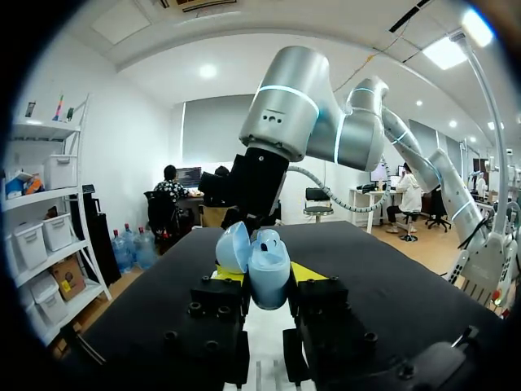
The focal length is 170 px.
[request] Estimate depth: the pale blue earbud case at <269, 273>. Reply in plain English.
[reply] Looking through the camera, the pale blue earbud case at <269, 273> is about 8.9 cm away.
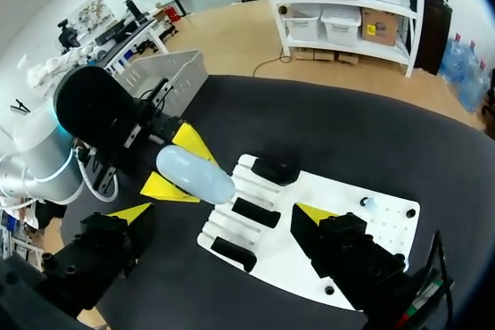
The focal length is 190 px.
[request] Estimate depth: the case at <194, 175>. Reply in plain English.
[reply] Looking through the camera, the case at <194, 175> is about 10.5 cm away.
